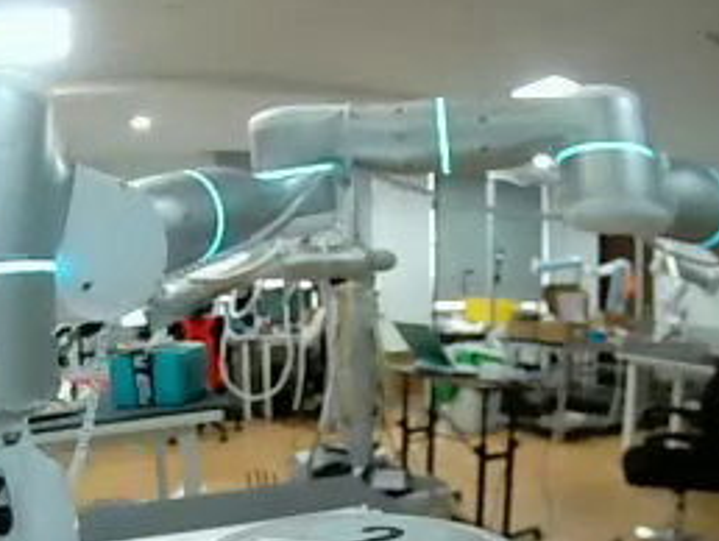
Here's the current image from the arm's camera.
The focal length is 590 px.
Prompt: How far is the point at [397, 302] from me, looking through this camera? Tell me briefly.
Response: 5.29 m, roughly.

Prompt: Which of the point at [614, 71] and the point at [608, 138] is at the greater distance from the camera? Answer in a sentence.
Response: The point at [614, 71] is the farther one.

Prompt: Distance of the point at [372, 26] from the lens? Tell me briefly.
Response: Around 3.32 m.

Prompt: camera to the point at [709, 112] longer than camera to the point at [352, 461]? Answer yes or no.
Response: Yes

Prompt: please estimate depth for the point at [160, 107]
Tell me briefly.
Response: Around 4.17 m.

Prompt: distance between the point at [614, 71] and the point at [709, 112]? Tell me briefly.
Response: Somewhere around 1.05 m.

